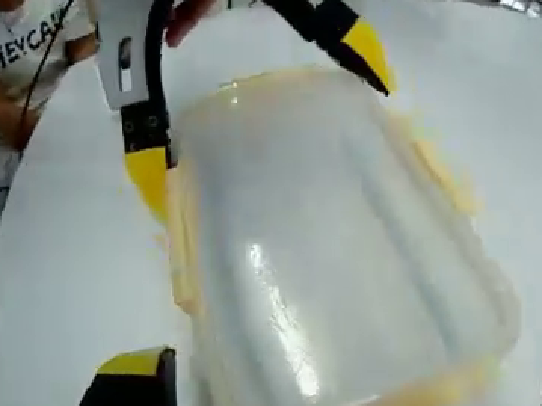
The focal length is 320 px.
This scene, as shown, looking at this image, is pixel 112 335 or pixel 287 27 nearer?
pixel 112 335

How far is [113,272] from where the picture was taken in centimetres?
19.7

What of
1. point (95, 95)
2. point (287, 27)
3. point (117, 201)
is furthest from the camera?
point (287, 27)

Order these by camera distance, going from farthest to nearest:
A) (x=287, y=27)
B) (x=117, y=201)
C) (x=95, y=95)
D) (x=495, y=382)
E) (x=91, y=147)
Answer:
1. (x=287, y=27)
2. (x=95, y=95)
3. (x=91, y=147)
4. (x=117, y=201)
5. (x=495, y=382)

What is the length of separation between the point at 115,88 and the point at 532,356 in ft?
0.860

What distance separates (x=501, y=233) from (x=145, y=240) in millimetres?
243

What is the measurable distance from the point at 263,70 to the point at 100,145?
18.5 centimetres

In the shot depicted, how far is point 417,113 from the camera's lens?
25.6 cm

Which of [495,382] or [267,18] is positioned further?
[267,18]

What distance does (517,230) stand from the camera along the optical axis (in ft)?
0.567

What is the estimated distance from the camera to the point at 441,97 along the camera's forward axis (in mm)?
272

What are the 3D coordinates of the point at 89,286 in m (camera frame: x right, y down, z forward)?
(-0.130, 0.054, 0.193)

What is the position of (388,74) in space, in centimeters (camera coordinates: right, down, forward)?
(6.5, -7.7, 16.8)

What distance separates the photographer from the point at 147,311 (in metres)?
0.177

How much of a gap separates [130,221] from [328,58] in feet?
0.862

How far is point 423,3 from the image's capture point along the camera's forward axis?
47.2cm

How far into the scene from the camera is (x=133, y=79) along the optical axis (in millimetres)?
135

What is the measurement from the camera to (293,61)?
330 millimetres

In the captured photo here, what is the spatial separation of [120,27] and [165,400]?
15.1 cm

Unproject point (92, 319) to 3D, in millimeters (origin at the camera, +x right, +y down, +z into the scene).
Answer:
(-122, 71, 178)

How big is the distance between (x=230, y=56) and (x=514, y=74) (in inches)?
14.25

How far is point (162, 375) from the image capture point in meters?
0.086

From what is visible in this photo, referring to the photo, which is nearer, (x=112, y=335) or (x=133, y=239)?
(x=112, y=335)
